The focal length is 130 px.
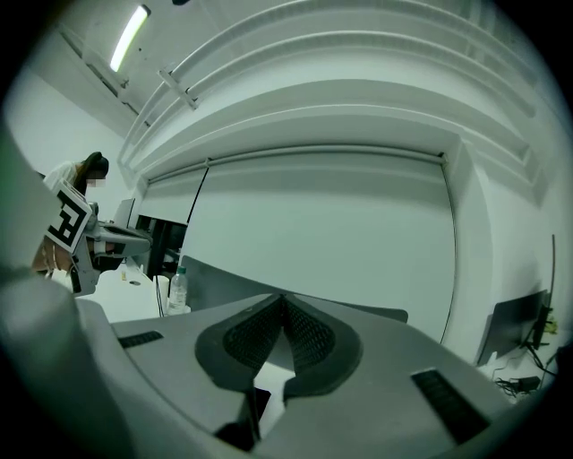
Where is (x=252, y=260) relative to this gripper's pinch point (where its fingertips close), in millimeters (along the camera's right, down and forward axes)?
(-165, 112, 586)

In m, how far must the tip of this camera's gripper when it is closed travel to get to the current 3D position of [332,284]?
0.521

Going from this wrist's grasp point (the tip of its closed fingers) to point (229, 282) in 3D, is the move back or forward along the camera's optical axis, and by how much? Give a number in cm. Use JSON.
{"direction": "forward", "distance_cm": 29.4}

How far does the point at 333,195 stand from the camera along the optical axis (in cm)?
65.1

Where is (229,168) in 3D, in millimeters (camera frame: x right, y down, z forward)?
(-437, -467, 965)

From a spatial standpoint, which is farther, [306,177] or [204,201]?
[204,201]

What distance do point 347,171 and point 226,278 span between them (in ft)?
2.454

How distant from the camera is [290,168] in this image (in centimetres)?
77.9

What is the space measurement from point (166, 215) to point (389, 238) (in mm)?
1843

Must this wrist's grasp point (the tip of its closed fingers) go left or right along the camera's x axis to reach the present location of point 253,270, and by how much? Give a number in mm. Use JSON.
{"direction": "left", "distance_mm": 158}

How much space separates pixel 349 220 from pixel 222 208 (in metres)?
0.781

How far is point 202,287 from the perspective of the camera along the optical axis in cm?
43.0

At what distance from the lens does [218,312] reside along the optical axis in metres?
0.071

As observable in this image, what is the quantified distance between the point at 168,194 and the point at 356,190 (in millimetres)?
1856

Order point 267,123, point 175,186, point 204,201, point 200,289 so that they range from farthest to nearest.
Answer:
point 175,186 > point 204,201 > point 267,123 > point 200,289

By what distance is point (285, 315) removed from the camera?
0.101 m

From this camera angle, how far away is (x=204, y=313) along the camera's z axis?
6.7 centimetres

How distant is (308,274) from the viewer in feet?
1.932

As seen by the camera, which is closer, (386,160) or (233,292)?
(233,292)

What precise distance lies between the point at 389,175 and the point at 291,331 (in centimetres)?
81.7

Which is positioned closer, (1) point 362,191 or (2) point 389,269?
(2) point 389,269

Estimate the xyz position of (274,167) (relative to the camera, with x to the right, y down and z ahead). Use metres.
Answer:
(-0.072, -0.394, 0.822)

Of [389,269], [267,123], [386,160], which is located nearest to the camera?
[389,269]

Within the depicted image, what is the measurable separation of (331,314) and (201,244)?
98.3cm

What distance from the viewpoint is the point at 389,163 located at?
0.598 m

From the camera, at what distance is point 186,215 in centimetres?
101.8

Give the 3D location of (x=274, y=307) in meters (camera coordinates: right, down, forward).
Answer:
(-0.009, 0.060, 0.095)
